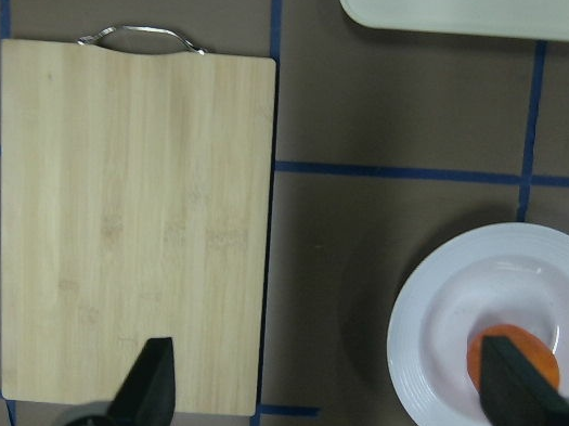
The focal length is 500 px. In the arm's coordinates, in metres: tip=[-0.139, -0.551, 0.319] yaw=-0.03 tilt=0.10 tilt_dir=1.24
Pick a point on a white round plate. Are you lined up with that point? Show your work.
White round plate: at (530, 276)
Going straight down, the gripper lands at: (290, 223)
Gap right in the image ≈ 0.221 m
Gap up in the image ≈ -0.054 m
Image right, in the arm's axes = (cos(yaw), sin(yaw)) = (cos(-0.03), sin(-0.03)) = (1.000, -0.030)
Image up, in the arm's axes = (-sin(yaw), cos(yaw)) = (0.030, 1.000)
Move = gap right × image right + gap up × image up = 0.221 × (1.000, -0.030) + (-0.054) × (0.030, 1.000) = (0.219, -0.061) m
New position = tip + move = (-0.139, -0.551) + (0.219, -0.061) = (0.080, -0.612) m
Distance to move = √(0.219² + (-0.061)²) = 0.227 m
Lined up (within 0.02 m)? 0.227 ≥ 0.02, so no
